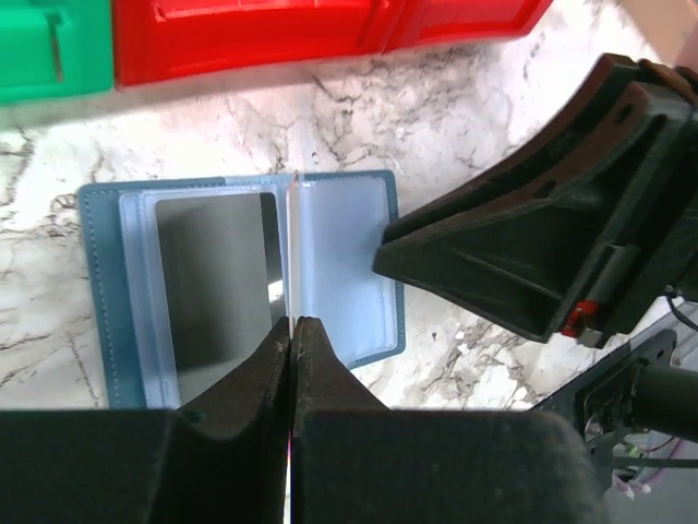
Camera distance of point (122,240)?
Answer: 17.4 cm.
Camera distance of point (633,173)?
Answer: 15.8 cm.
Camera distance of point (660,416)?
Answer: 43.4 cm.
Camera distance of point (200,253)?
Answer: 18.9 cm.
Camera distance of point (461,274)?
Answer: 20.8 cm.
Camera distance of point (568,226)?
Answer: 18.3 cm.
